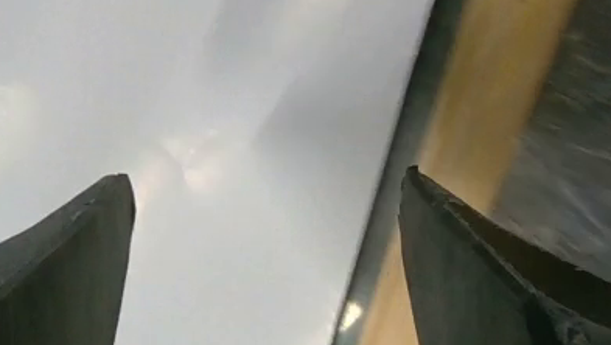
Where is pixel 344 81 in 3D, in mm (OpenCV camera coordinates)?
(10, -24, 179)

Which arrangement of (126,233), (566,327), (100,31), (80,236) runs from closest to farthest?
(566,327), (80,236), (126,233), (100,31)

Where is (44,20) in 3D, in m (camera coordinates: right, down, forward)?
(-0.084, -0.049, 0.209)

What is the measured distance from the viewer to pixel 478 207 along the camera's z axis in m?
0.176

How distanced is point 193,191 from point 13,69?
7.7 centimetres

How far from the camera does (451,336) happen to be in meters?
0.111

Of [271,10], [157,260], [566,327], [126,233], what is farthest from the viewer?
[157,260]

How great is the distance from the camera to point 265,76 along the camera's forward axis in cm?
18.8

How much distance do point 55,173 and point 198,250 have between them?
61 mm

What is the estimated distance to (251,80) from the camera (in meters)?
0.190

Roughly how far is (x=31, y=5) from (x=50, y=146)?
0.052 meters

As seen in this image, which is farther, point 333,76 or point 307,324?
point 307,324

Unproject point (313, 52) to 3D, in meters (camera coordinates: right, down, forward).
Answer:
(0.002, -0.032, 0.179)

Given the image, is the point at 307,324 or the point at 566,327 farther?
the point at 307,324

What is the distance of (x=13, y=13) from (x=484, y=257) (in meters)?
0.178

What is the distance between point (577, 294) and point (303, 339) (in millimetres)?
150

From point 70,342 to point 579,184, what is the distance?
124mm

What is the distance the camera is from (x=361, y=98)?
0.180 metres

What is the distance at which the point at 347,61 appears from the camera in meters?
0.176

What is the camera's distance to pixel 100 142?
224mm

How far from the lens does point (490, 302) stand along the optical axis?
91 mm

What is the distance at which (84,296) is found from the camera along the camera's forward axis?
0.111 m

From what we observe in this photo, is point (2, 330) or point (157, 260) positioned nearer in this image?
point (2, 330)
